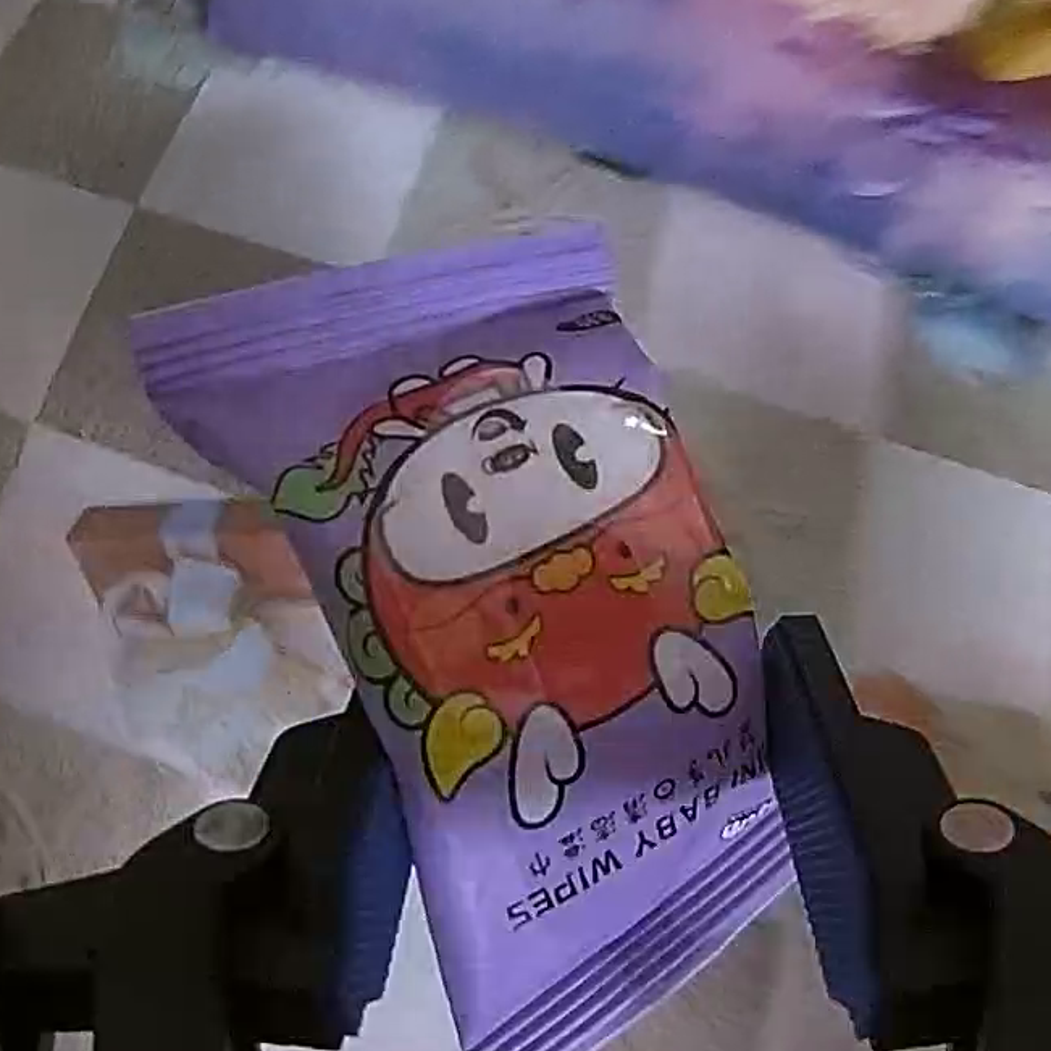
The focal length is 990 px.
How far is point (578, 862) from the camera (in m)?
0.096
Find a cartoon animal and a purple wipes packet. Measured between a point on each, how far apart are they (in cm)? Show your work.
Cartoon animal: pixel (536, 573), depth ≈ 9.6 cm
Purple wipes packet: pixel (456, 435), depth ≈ 10.0 cm
Gap in the image plane ≈ 1.6 cm
Depth gap = 10.0 - 9.6 = 0.4 cm
Total distance = sqrt(gap in the image plane^2 + depth gap^2) = sqrt(1.6^2 + 0.4^2) = 1.6 cm
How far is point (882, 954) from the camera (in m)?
0.064
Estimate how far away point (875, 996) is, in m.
0.062
